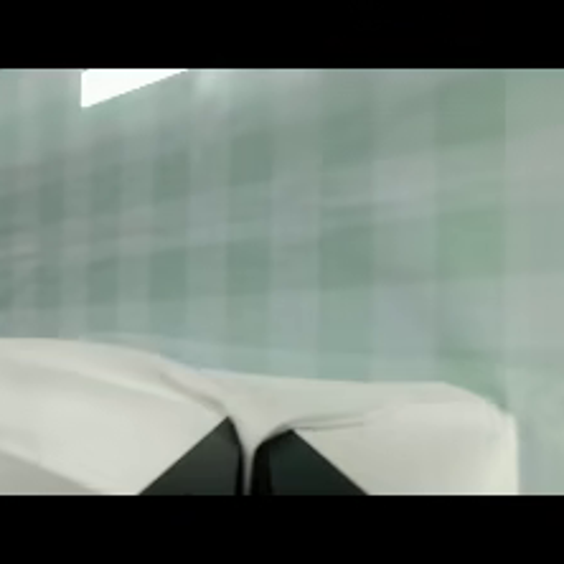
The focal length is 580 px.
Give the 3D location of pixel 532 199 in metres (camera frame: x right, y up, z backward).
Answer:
(0.141, 0.046, -0.344)

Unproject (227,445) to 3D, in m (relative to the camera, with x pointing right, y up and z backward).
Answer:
(-0.015, -0.045, -0.158)

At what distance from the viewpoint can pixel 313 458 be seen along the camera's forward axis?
15.1 cm

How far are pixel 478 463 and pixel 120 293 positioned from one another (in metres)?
0.315

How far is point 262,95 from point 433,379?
0.244 meters

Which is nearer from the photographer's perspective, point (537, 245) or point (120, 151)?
point (537, 245)

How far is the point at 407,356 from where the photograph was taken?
1.196 ft

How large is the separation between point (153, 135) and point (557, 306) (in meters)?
0.342

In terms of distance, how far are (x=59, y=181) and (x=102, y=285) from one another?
0.125 m

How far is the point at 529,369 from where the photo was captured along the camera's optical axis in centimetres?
32.9

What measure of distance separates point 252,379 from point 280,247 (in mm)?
98

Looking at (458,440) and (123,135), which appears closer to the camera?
(458,440)

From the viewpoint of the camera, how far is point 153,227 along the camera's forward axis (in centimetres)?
48.8

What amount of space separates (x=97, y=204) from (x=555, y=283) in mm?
380

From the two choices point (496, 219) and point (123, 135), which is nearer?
point (496, 219)

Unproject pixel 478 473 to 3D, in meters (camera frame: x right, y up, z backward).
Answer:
(0.112, -0.109, -0.334)

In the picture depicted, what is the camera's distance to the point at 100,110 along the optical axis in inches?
21.22

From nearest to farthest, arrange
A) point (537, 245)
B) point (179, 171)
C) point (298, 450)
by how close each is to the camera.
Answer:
point (298, 450), point (537, 245), point (179, 171)

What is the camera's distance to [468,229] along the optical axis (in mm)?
360

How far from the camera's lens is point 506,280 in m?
0.344

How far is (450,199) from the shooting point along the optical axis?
36.8 centimetres

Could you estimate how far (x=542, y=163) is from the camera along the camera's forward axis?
344 millimetres

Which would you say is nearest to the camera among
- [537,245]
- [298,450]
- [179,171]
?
[298,450]
